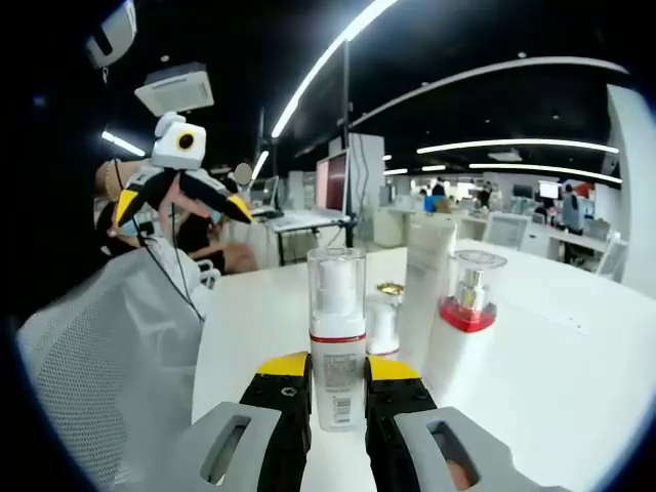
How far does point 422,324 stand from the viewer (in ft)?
0.54

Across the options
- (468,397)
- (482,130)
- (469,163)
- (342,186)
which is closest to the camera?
(468,397)

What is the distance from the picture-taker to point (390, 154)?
17.186 feet

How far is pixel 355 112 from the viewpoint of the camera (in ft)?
12.34

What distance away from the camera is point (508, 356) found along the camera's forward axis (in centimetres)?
21.5

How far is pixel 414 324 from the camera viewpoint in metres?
0.17

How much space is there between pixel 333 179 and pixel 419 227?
68.6cm

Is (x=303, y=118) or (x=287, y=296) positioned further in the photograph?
(x=303, y=118)

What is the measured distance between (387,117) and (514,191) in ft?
11.76

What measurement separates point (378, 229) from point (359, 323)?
13.038 feet

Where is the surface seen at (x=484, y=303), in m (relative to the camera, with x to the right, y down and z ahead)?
(0.097, 0.034, 0.121)

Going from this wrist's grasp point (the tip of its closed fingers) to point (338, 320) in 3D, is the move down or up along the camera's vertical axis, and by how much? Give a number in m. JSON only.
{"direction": "up", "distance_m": 0.026}

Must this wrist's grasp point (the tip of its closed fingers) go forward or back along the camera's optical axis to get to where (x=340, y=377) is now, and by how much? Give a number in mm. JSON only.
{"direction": "back", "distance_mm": 31}

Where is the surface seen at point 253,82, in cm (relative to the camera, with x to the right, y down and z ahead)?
(-121.8, -240.7, 212.7)

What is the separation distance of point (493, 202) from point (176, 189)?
18.805 ft

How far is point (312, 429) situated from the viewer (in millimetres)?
154

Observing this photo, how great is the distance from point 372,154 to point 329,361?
17.401 feet

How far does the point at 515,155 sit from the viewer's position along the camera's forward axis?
3.70 m

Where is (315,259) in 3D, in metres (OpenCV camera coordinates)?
(-0.011, 0.002, 0.093)

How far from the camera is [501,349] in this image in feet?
0.77

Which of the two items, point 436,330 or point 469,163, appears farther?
point 469,163

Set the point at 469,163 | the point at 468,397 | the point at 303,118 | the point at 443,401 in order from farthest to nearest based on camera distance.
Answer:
the point at 469,163, the point at 303,118, the point at 468,397, the point at 443,401

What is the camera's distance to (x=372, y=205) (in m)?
4.42

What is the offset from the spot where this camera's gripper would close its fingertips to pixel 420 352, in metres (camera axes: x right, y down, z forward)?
(0.059, 0.030, 0.039)

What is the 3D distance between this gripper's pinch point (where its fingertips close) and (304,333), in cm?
21.6

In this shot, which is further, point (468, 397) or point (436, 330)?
point (468, 397)

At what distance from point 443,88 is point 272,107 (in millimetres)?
2839
